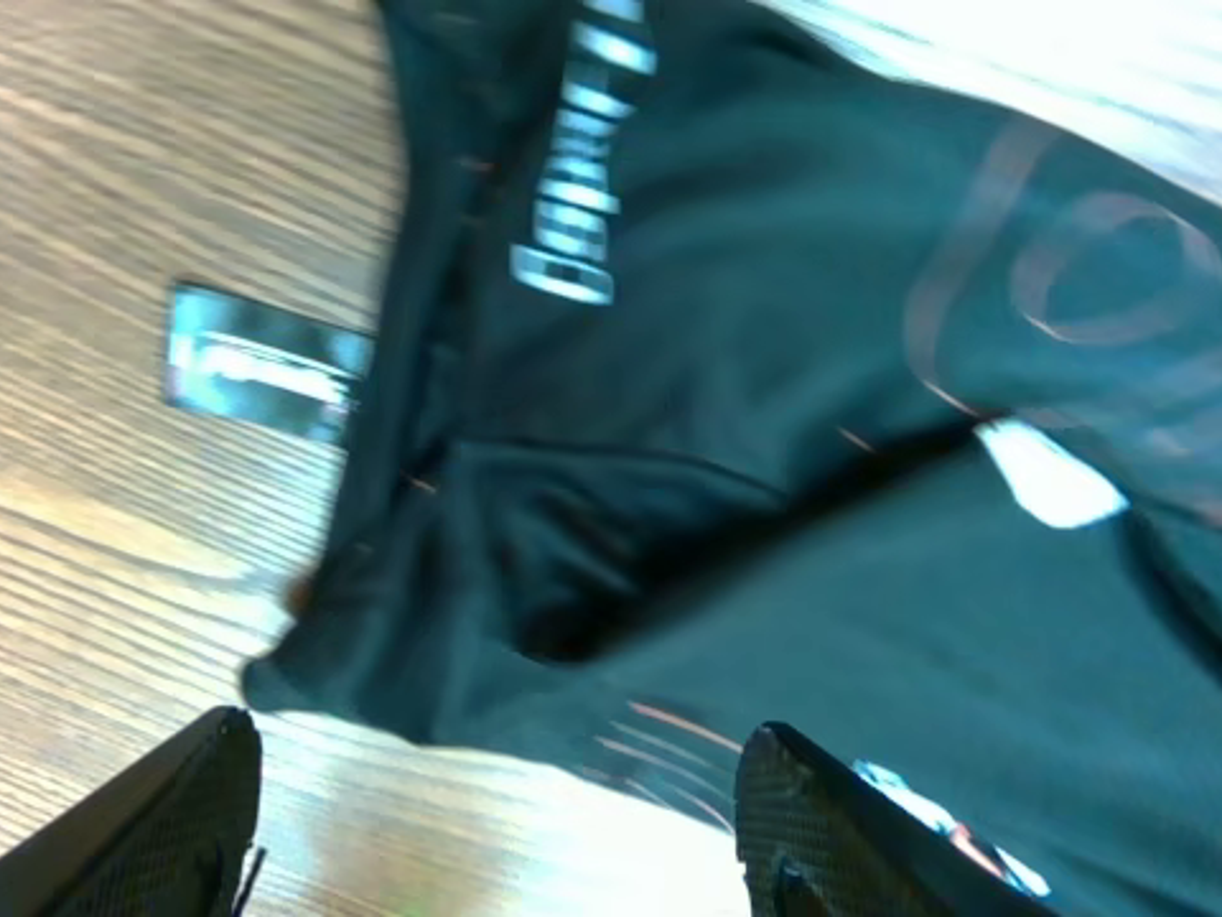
The small black label — how long is it (cm)? Just the number.
4.5
Need depth of the small black label from the camera. Give it in cm. Just the number.
19.1
camera to the fabric located at x=765, y=263 distance pls
Give it in cm. Just the number.
15.4
